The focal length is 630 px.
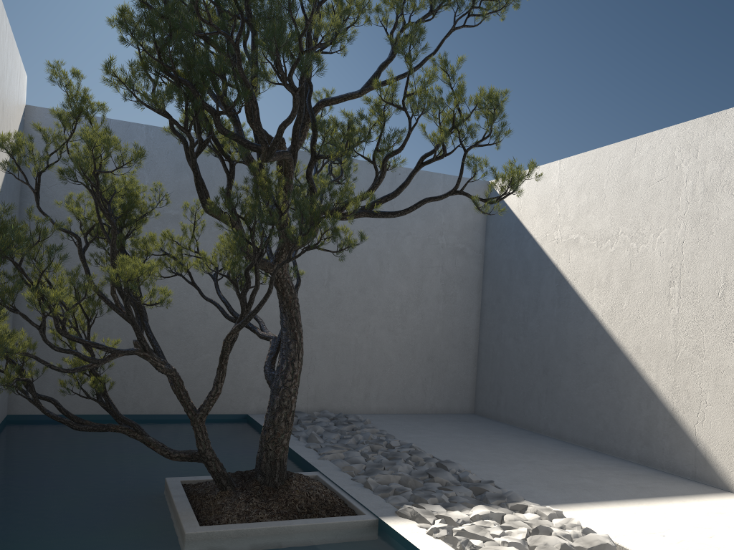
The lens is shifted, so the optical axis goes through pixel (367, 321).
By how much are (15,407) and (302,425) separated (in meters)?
2.55

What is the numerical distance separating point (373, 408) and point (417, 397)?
0.55 metres

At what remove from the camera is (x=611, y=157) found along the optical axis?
18.7 feet

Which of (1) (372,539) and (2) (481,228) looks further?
(2) (481,228)

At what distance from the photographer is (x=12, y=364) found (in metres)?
3.11

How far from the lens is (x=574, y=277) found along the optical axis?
6.04 meters

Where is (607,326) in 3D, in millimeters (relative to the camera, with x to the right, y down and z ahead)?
(2131, 53, 5617)

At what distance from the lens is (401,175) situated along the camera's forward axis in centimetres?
704

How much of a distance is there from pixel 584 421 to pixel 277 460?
341cm

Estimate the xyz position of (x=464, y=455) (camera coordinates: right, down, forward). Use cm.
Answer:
(79, 109, 513)

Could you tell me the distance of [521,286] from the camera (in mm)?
6796

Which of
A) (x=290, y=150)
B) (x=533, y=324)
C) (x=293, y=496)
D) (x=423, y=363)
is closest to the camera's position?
(x=290, y=150)

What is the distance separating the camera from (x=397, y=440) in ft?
17.7

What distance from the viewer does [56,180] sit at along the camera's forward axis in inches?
225

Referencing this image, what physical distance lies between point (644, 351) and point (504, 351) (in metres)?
1.95

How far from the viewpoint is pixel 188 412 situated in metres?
3.35

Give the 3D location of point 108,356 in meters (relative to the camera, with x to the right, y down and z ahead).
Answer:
(-1.14, 0.16, 2.79)

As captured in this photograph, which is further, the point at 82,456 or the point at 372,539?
the point at 82,456

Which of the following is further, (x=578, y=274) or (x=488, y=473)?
(x=578, y=274)

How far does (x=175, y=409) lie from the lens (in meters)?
6.18

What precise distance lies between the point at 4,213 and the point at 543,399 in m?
5.23

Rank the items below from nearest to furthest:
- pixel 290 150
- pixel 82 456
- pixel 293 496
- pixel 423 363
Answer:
pixel 290 150, pixel 293 496, pixel 82 456, pixel 423 363

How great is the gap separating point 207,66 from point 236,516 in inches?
85.1
